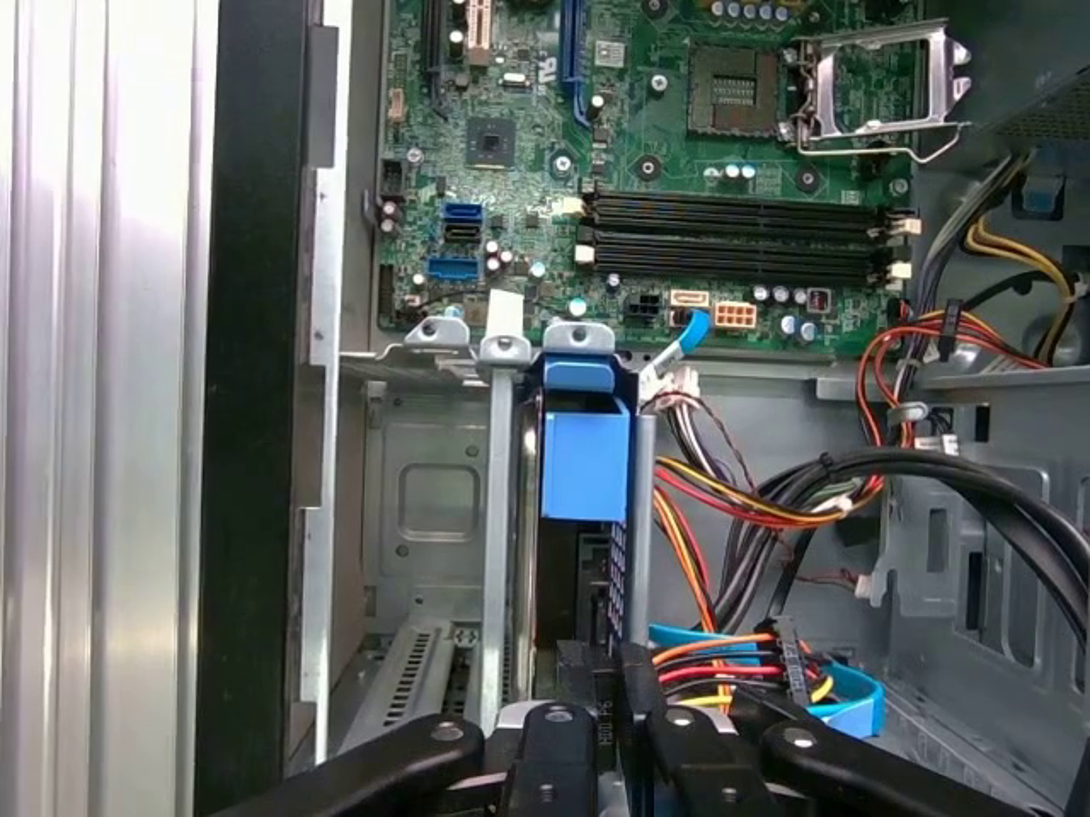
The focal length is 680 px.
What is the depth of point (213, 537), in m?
0.147
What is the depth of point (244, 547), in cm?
14.8
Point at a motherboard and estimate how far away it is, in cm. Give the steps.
Position in the image: (591, 157)
Edge pixels: (380, 166), (909, 178)
Size in pixels = √((909 - 380)² + (178 - 166)²) = 529 px
Physical size ≈ 25.0 cm
Distance = focal length × physical size / size in pixels = 680 × 25.0 / 529 = 32.1 cm
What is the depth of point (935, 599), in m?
0.279
